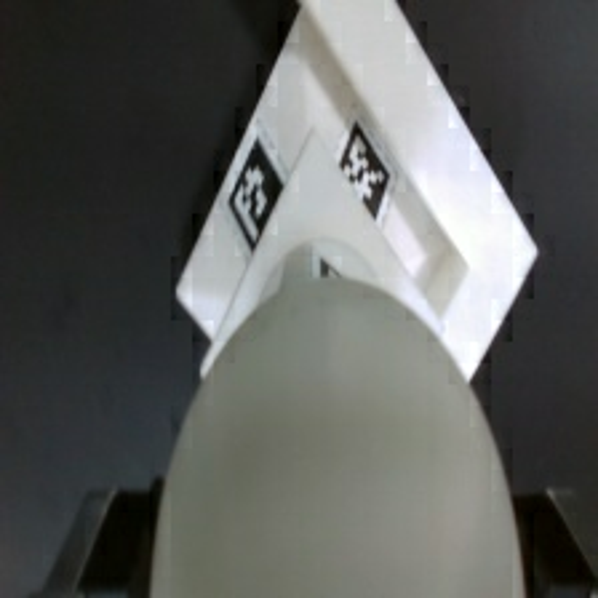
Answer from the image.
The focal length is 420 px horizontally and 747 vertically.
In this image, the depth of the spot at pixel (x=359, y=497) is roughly 0.06 m.
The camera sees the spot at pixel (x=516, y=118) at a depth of 0.19 m.
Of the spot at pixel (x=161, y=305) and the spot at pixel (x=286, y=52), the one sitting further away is the spot at pixel (x=161, y=305).
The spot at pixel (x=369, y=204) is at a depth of 0.17 m.
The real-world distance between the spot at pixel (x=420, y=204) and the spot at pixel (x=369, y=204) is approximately 0.02 m.
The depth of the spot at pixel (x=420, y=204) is 0.18 m.
